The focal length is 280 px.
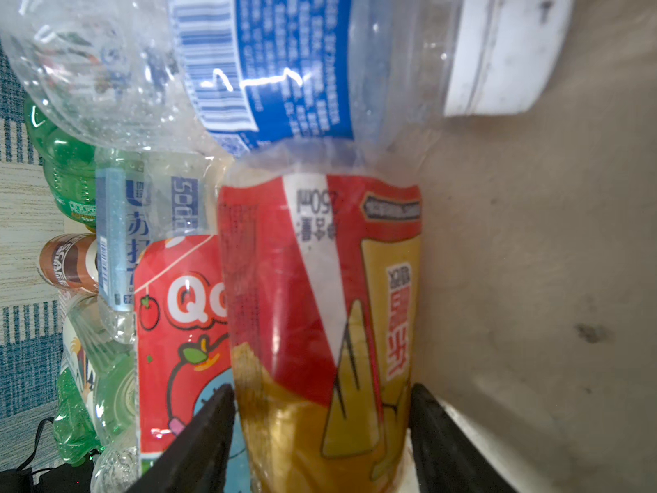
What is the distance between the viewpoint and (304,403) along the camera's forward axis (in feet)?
0.225

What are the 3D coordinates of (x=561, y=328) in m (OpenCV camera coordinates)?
(0.068, 0.022, 0.083)

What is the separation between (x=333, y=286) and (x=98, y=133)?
110 millimetres

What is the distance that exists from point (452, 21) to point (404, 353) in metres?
0.079

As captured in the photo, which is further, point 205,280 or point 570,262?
point 205,280

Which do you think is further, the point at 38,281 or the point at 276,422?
the point at 38,281

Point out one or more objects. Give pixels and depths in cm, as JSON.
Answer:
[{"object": "red bottle", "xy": [316, 277], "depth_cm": 6.4}]

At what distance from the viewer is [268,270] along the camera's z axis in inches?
2.69

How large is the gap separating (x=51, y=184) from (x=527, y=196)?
0.301 m

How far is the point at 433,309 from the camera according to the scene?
0.342 feet

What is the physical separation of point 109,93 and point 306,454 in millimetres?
117

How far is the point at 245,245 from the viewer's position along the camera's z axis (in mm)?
72

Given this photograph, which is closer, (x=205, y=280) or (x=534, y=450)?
(x=534, y=450)

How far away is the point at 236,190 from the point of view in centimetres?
7.5

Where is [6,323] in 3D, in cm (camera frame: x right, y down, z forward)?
(-61.6, 13.7, 51.5)

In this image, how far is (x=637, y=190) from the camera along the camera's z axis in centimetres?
7.2

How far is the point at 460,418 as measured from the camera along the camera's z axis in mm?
101

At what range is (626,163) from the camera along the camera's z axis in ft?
0.240
